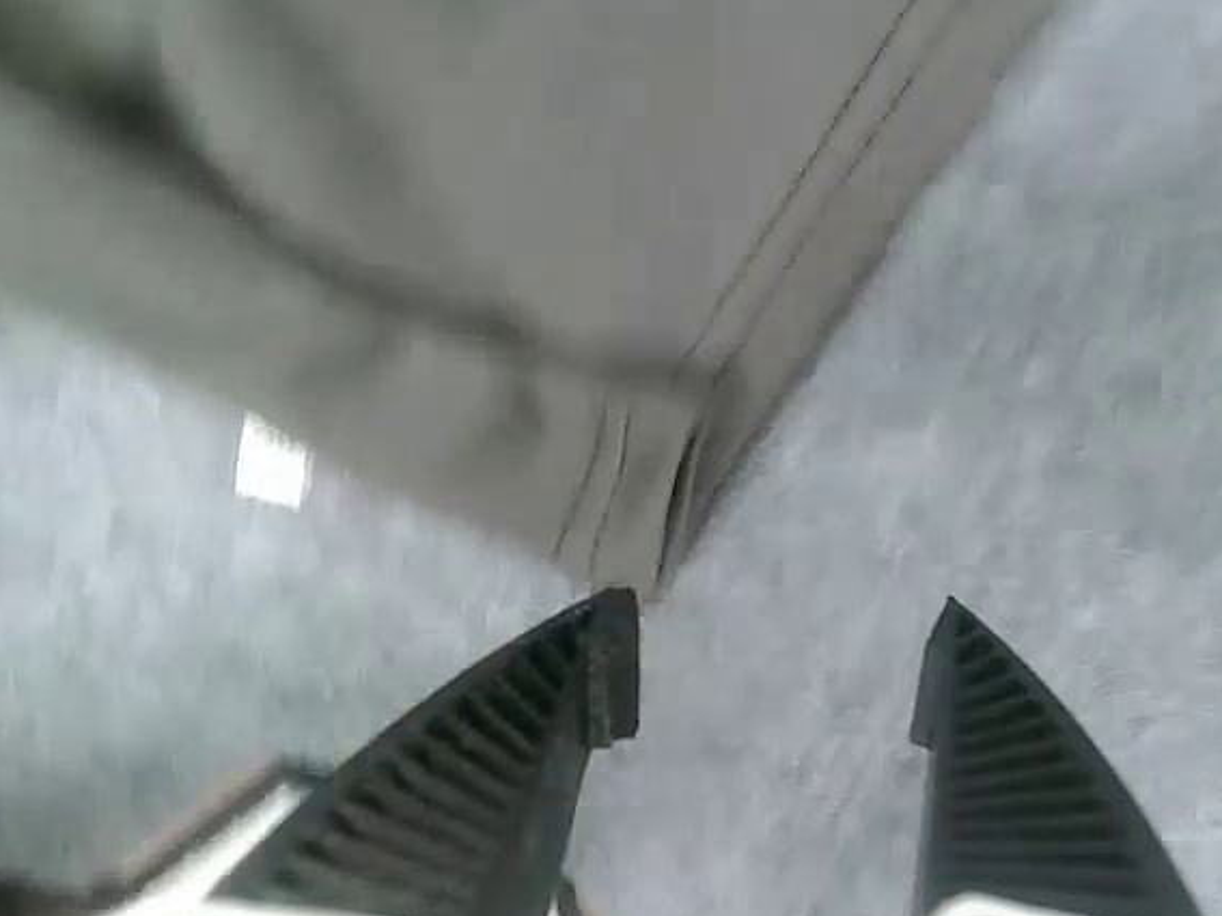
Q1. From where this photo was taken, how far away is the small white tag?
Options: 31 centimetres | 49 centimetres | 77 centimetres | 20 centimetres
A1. 20 centimetres

